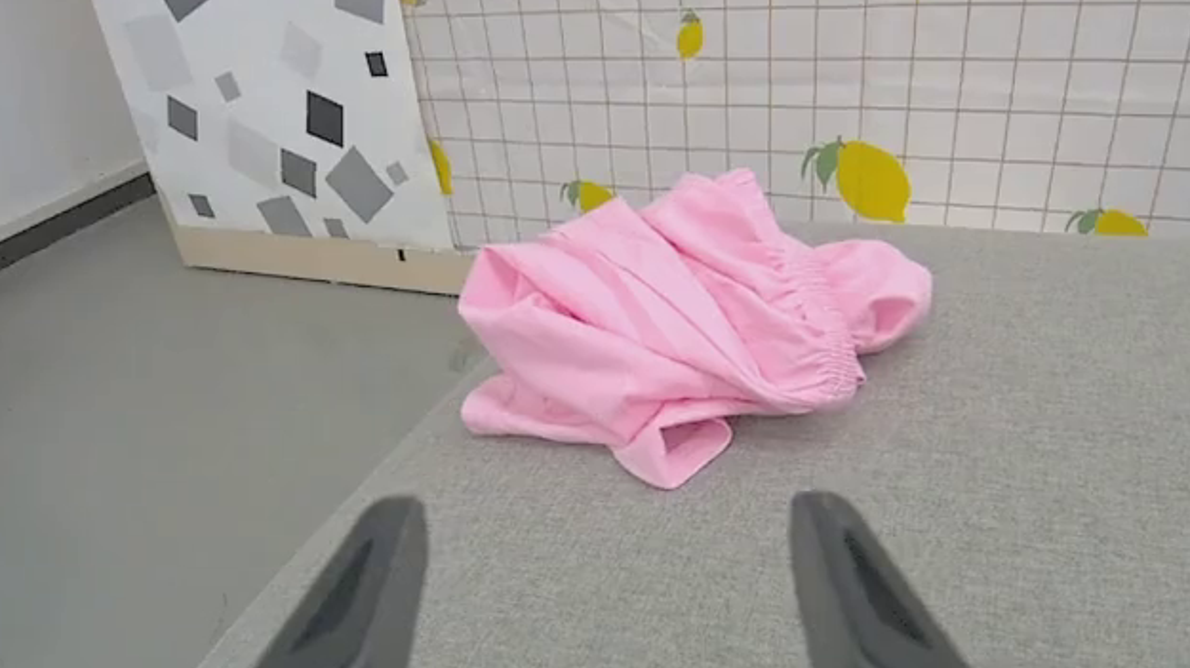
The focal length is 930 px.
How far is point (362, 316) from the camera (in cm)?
140.6
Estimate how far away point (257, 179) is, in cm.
142.0
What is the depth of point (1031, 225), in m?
0.996
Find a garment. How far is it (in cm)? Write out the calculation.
Pixel: (661, 322)
Edge pixels: (463, 413), (890, 246)
Apparent size = √((890 - 463)² + (413 - 246)²) = 458 px
Real size ≈ 20.3 cm
Depth = focal length · real size / apparent size = 930 · 20.3 / 458 = 41.2 cm
